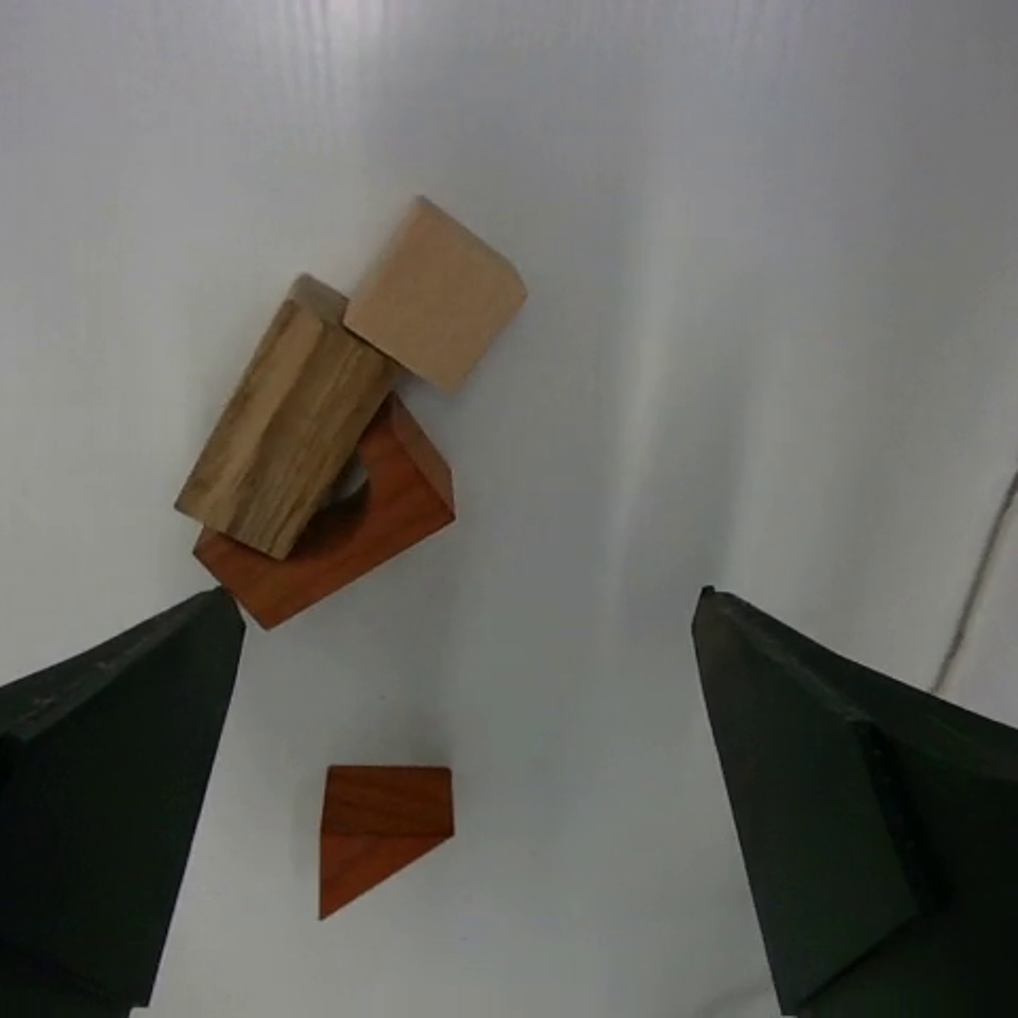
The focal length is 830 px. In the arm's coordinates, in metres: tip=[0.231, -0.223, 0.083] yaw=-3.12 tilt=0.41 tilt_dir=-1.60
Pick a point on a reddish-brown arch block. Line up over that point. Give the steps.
Reddish-brown arch block: pixel (372, 539)
Spot straight below the gripper: (466, 435)
Gap right in the image ≈ -0.023 m
Gap up in the image ≈ -0.015 m
Image right, in the arm's axes = (cos(yaw), sin(yaw)) = (cos(-3.12), sin(-3.12)) = (-1.000, -0.022)
Image up, in the arm's axes = (-sin(yaw), cos(yaw)) = (0.022, -1.000)
Move = gap right × image right + gap up × image up = -0.023 × (-1.000, -0.022) + (-0.015) × (0.022, -1.000) = (0.023, 0.016) m
Goal = tip + move = (0.231, -0.223) + (0.023, 0.016) = (0.254, -0.207) m
Length of the move = √(0.023² + 0.016²) = 0.028 m
Lined up before moving (within 0.02 m)? 0.028 ≥ 0.02, so no
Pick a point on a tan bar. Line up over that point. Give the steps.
Tan bar: pixel (281, 425)
Spot straight below the gripper: (466, 435)
Gap right in the image ≈ -0.042 m
Gap up in the image ≈ 0.016 m
Image right, in the arm's axes = (cos(yaw), sin(yaw)) = (cos(-3.12), sin(-3.12)) = (-1.000, -0.022)
Image up, in the arm's axes = (-sin(yaw), cos(yaw)) = (0.022, -1.000)
Move = gap right × image right + gap up × image up = -0.042 × (-1.000, -0.022) + 0.016 × (0.022, -1.000) = (0.042, -0.015) m
Goal = tip + move = (0.231, -0.223) + (0.042, -0.015) = (0.273, -0.238) m
Length of the move = √(0.042² + (-0.015)²) = 0.045 m
Lined up before moving (within 0.02 m)? 0.045 ≥ 0.02, so no
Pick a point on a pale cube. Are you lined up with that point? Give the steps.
Pale cube: pixel (433, 291)
Spot straight below the gripper: (466, 435)
Gap right in the image ≈ -0.006 m
Gap up in the image ≈ 0.045 m
Image right, in the arm's axes = (cos(yaw), sin(yaw)) = (cos(-3.12), sin(-3.12)) = (-1.000, -0.022)
Image up, in the arm's axes = (-sin(yaw), cos(yaw)) = (0.022, -1.000)
Move = gap right × image right + gap up × image up = -0.006 × (-1.000, -0.022) + 0.045 × (0.022, -1.000) = (0.007, -0.045) m
Goal = tip + move = (0.231, -0.223) + (0.007, -0.045) = (0.238, -0.268) m
Length of the move = √(0.007² + (-0.045)²) = 0.046 m
Lined up (within 0.02 m)? 0.046 ≥ 0.02, so no
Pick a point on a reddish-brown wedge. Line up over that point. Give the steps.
Reddish-brown wedge: pixel (382, 830)
Spot straight below the gripper: (466, 435)
Gap right in the image ≈ -0.030 m
Gap up in the image ≈ -0.121 m
Image right, in the arm's axes = (cos(yaw), sin(yaw)) = (cos(-3.12), sin(-3.12)) = (-1.000, -0.022)
Image up, in the arm's axes = (-sin(yaw), cos(yaw)) = (0.022, -1.000)
Move = gap right × image right + gap up × image up = -0.030 × (-1.000, -0.022) + (-0.121) × (0.022, -1.000) = (0.027, 0.122) m
Goal = tip + move = (0.231, -0.223) + (0.027, 0.122) = (0.258, -0.101) m
Length of the move = √(0.027² + 0.122²) = 0.125 m
Lined up before moving (within 0.02 m)? 0.125 ≥ 0.02, so no
